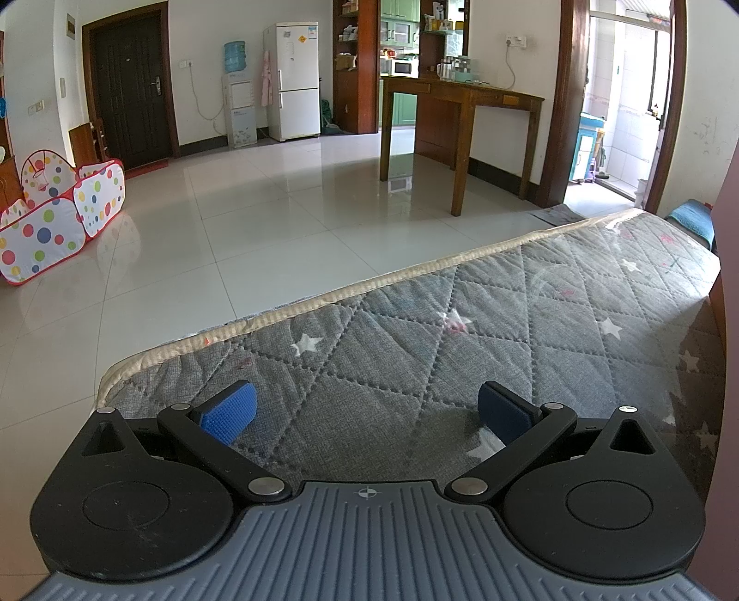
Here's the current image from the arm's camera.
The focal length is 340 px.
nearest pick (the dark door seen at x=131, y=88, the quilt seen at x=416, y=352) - the quilt
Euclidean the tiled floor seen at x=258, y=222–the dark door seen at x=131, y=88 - 10 feet
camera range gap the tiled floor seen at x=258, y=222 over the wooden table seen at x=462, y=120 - 1 foot
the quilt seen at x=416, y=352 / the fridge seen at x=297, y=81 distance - 13 feet
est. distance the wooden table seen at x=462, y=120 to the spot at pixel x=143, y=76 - 12 feet
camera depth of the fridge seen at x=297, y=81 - 11 feet
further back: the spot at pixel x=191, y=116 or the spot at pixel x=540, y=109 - the spot at pixel x=191, y=116
